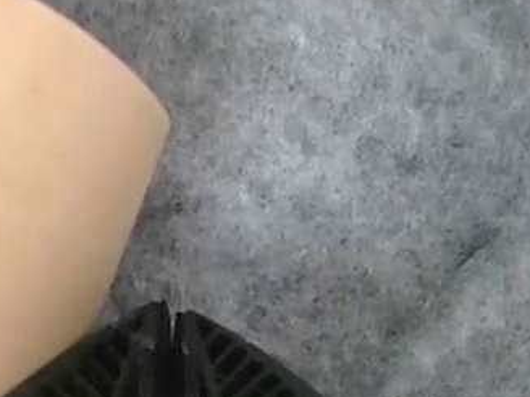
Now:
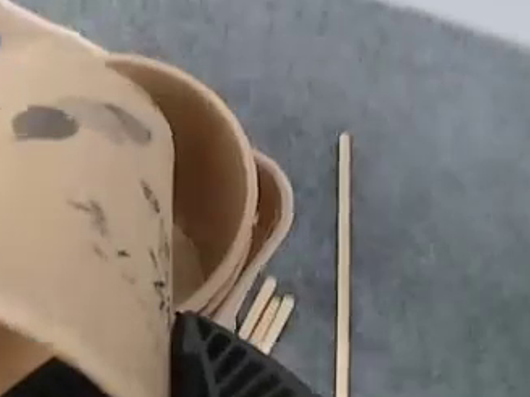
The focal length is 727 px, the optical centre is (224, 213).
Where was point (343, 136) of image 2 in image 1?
out of view
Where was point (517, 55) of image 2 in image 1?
out of view
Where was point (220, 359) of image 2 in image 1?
on the gripper
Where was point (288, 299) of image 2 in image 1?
out of view
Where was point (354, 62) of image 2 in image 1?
out of view
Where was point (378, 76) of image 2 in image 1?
out of view
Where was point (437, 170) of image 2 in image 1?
out of view
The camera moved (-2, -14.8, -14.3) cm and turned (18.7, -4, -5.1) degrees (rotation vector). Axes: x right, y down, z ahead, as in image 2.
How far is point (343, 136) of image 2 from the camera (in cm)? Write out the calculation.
In image 1: out of view, so can't triangulate
Depth by eye: about 38.2 cm
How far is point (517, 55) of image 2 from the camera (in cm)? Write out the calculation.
In image 1: out of view, so can't triangulate
Depth by eye: about 41.3 cm
